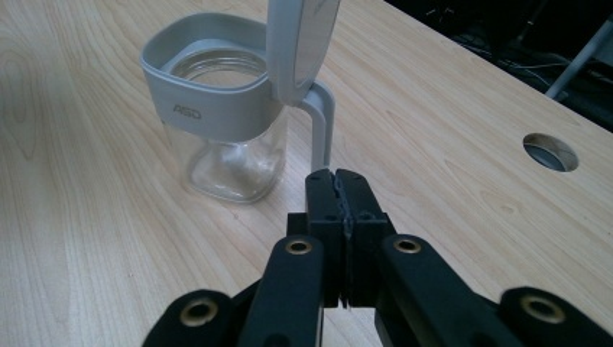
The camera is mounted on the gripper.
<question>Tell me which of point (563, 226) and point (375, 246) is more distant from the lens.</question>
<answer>point (563, 226)</answer>
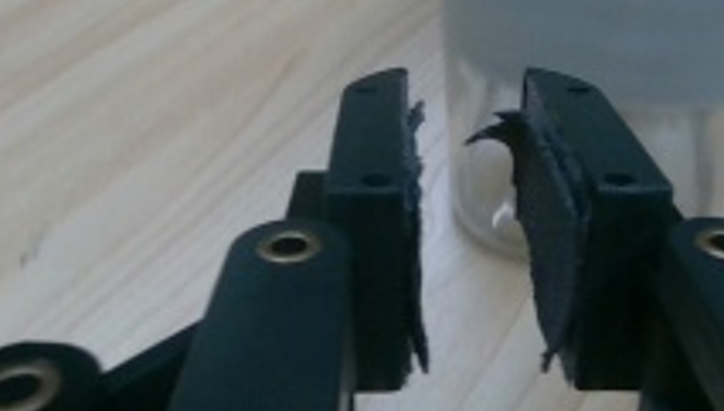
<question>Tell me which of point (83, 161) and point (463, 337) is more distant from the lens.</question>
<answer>point (83, 161)</answer>
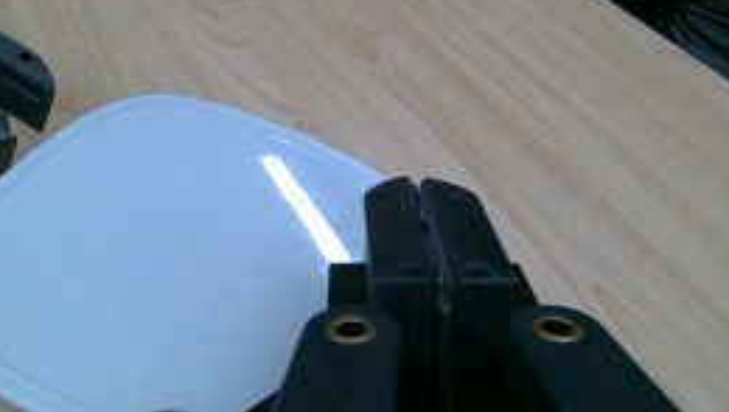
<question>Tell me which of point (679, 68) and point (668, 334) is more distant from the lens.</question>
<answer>point (679, 68)</answer>
